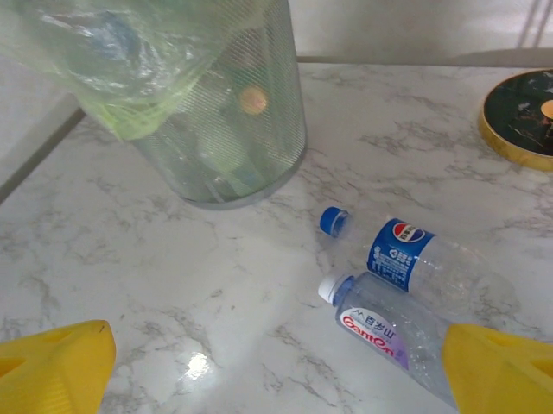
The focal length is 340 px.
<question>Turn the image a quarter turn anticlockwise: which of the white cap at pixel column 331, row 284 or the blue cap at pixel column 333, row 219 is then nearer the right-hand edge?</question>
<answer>the white cap</answer>
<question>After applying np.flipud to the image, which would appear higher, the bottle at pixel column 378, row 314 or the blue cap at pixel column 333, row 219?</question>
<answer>the bottle</answer>
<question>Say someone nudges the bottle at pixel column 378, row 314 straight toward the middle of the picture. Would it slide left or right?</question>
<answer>left</answer>
